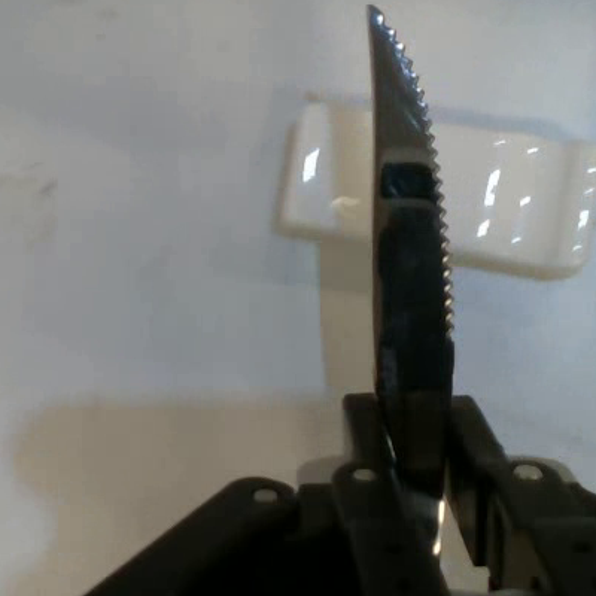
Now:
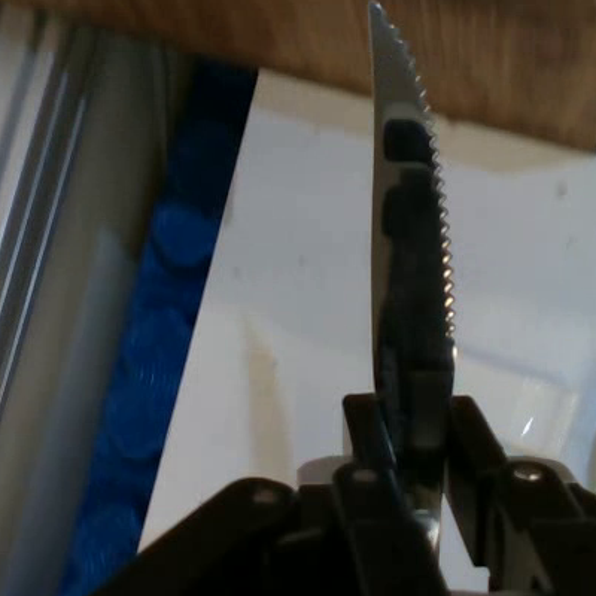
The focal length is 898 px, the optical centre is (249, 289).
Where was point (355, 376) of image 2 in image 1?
[198, 189]
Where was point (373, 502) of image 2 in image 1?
on the gripper
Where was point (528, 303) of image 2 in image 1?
[484, 7]
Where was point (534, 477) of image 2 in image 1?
on the gripper
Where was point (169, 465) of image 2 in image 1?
out of view
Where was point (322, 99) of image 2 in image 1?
out of view
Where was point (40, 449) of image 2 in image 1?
out of view
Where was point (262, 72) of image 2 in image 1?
out of view
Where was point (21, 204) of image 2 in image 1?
out of view
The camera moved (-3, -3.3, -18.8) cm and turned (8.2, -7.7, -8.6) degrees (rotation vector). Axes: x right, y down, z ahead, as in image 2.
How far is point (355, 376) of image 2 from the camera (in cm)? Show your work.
In image 1: (198, 189)
Lens distortion: small
Corrected for the turn = (198, 189) rotated by (-8.2, 7.7, 8.6) degrees = (324, 320)
Parallax in y = 320 - 376 = -56 px
Pixels from centre = 320 - 289 = 31 px
Depth = (focal length × move down - pixels from centre × move ahead) / parallax = (898 × (-3.3) - 31 × (-18.8)) / (-56) = (-2963.4 - (-582.8)) / (-56) = -2380.6 / (-56) = 42.5 cm
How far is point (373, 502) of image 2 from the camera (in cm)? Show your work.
In image 1: it moves with the camera, so can't triangulate
Depth ≈ 12.5 cm
